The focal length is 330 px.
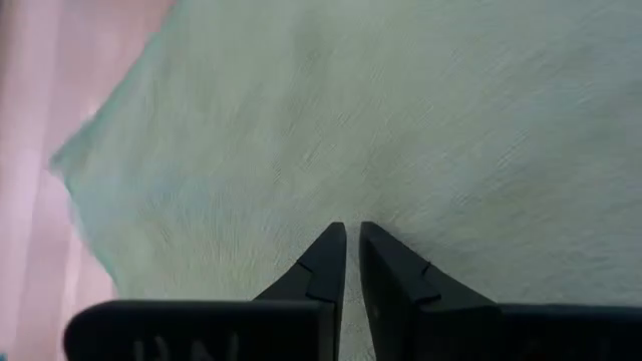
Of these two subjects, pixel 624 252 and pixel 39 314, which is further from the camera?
pixel 39 314

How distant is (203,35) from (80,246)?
0.466ft

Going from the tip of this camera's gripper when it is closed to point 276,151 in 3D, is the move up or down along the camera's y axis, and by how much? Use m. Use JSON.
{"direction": "up", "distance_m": 0.032}

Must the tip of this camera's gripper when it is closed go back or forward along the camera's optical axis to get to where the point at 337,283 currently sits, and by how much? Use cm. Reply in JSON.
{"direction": "back", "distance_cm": 4.3}

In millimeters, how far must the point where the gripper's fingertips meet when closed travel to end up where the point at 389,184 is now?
24

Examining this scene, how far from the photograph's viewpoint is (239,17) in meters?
0.154

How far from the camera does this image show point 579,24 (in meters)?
0.095

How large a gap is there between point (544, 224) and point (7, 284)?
1.031 feet

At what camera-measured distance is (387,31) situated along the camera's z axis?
12.1 cm

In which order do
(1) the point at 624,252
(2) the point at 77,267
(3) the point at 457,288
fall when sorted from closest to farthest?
1. (3) the point at 457,288
2. (1) the point at 624,252
3. (2) the point at 77,267

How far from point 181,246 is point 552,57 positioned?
16.4cm

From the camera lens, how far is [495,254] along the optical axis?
0.323ft

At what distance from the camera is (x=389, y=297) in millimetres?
71

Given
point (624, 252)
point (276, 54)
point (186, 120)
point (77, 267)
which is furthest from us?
point (77, 267)

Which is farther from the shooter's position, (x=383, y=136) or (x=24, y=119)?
(x=24, y=119)

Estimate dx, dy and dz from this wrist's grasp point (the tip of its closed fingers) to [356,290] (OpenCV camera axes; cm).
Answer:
(0.2, 1.9, 0.6)

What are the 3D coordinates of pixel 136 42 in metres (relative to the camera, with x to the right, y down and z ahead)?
(-0.109, -0.082, 0.187)

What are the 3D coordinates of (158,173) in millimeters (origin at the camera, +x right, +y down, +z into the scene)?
(-85, -5, 167)

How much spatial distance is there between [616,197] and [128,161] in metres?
0.209

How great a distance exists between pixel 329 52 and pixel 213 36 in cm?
6.8

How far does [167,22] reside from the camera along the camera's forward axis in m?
0.177

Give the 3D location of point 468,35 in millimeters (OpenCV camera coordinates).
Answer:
(48, -50, 108)

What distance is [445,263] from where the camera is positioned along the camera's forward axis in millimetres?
104

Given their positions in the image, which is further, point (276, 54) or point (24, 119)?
point (24, 119)

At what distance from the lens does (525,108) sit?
0.323 feet

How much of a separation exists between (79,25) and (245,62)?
15.3cm

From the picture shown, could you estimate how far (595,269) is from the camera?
0.088 m
